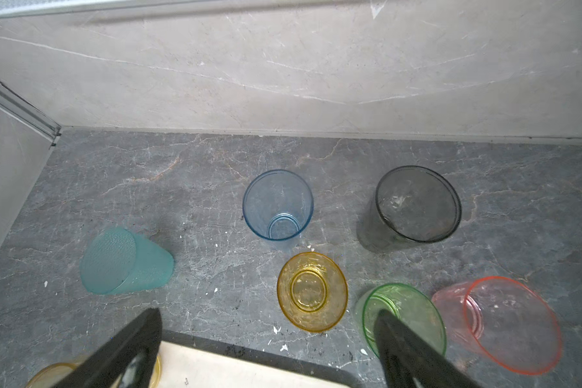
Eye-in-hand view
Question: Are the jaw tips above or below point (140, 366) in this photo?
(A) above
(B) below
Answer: A

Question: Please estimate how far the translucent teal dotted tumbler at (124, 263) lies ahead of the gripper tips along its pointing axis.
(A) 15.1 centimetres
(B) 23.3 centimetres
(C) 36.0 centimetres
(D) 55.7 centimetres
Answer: A

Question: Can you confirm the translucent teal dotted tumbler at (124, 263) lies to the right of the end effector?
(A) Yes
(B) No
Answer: B

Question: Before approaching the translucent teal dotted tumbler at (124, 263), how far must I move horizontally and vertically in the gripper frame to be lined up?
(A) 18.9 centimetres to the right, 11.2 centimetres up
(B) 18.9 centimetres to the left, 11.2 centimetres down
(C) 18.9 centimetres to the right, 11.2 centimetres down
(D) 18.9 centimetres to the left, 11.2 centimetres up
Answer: B

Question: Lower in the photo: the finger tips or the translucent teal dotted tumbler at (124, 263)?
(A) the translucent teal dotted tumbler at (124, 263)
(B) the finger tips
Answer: B

